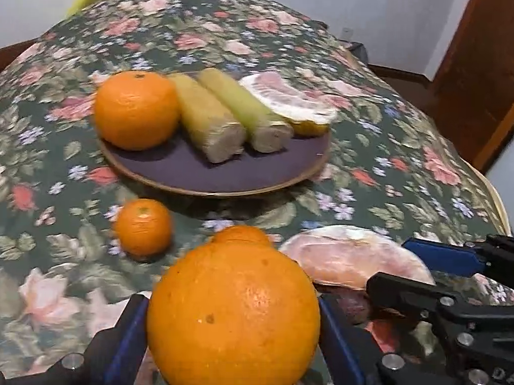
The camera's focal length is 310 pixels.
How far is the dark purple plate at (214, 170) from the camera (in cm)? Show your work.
True size ≈ 14.8 cm
Edge pixels: (110, 164), (322, 165)
Size in the image = √((322 − 110)² + (165 − 164)²) = 212 px
Depth = focal length × true size / size in the image = 310 × 14.8 / 212 = 21.6 cm
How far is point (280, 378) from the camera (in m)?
0.089
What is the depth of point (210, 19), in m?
0.448
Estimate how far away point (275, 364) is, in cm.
8.8
